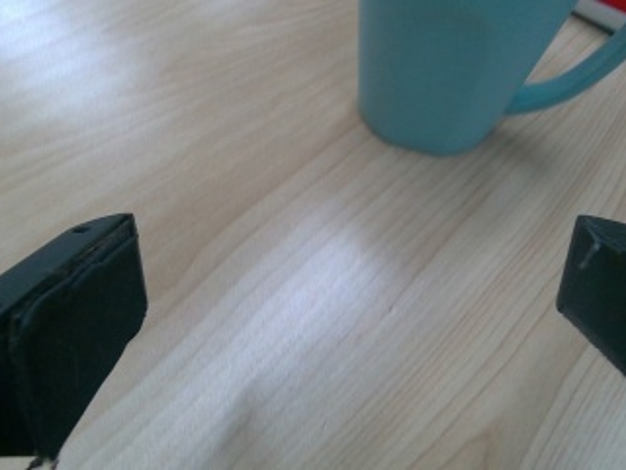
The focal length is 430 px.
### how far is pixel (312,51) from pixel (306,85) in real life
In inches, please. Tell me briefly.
Pixel (312,51) lies at a distance from pixel (306,85) of about 1.2 in.

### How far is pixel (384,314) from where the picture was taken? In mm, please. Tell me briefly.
Seen from the camera, pixel (384,314) lies at a depth of 168 mm.

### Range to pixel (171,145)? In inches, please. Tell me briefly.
In this image, the depth of pixel (171,145) is roughly 8.3 in.

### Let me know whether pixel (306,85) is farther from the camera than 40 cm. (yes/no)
no

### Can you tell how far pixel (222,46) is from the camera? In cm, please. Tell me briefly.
Looking through the camera, pixel (222,46) is about 25.1 cm away.

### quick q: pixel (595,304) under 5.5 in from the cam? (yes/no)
yes

